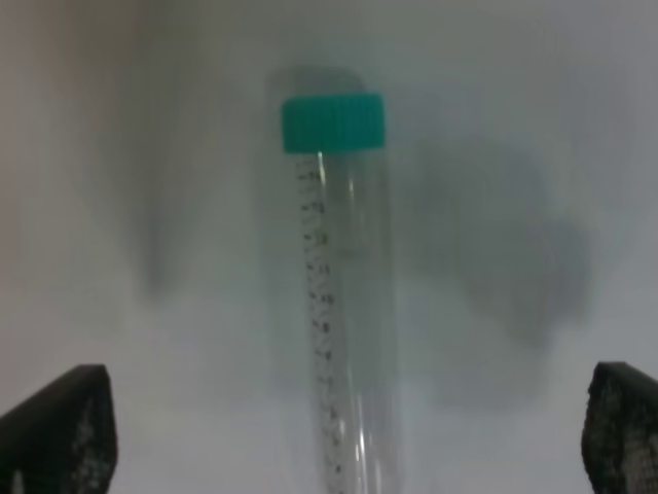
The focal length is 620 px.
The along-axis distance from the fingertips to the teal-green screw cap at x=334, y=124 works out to 4 centimetres.
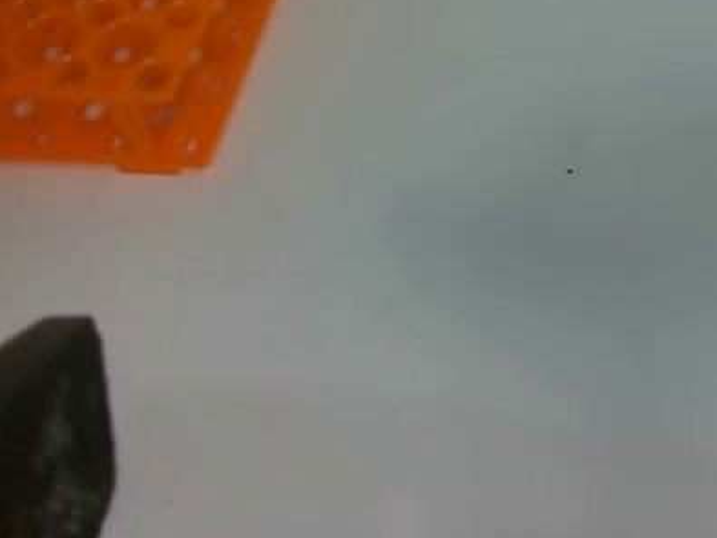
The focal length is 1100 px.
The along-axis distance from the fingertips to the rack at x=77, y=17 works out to 38 centimetres.
